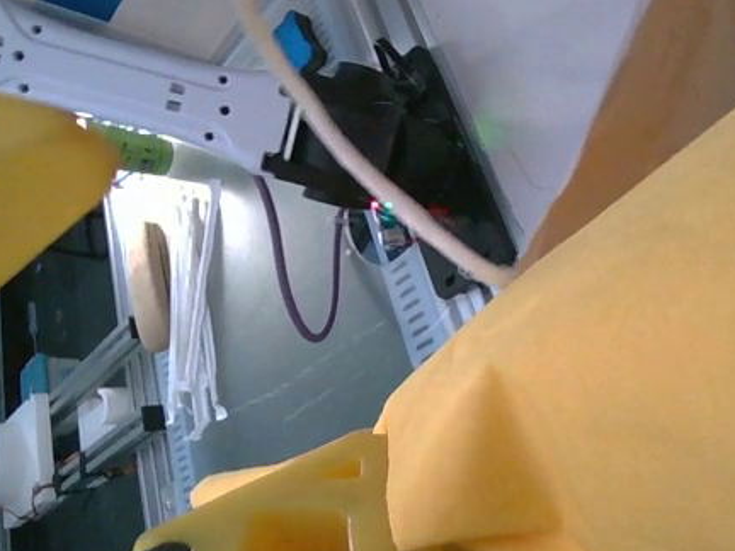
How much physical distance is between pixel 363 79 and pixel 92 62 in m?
0.157

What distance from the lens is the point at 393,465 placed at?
0.069 m

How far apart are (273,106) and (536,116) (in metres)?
0.181

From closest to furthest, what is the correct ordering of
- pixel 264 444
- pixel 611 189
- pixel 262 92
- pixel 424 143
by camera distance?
1. pixel 611 189
2. pixel 262 92
3. pixel 424 143
4. pixel 264 444

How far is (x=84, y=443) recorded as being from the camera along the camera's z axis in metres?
0.920

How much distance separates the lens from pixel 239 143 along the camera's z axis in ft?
1.298

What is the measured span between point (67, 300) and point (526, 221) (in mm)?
3017

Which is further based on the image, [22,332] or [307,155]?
[22,332]

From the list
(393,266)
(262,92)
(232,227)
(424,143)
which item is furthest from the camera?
(232,227)

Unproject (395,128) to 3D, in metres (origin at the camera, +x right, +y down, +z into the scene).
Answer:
(0.018, -0.092, 0.414)

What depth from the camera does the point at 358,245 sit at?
571mm

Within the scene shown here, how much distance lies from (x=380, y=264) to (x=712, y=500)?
50.3 centimetres

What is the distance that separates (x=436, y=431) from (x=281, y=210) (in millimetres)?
602

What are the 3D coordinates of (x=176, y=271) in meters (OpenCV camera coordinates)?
(-0.213, -0.006, 0.752)

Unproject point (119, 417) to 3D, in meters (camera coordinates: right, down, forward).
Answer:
(-0.303, 0.173, 0.839)

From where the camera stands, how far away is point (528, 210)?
450 mm

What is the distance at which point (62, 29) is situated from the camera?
0.377 meters

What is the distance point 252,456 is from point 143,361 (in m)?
0.243

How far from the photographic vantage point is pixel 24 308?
3.359m

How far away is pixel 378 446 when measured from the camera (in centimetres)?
8.8

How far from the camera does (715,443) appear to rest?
0.159 ft

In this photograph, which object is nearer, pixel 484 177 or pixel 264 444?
pixel 484 177

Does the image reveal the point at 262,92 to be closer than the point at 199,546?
No
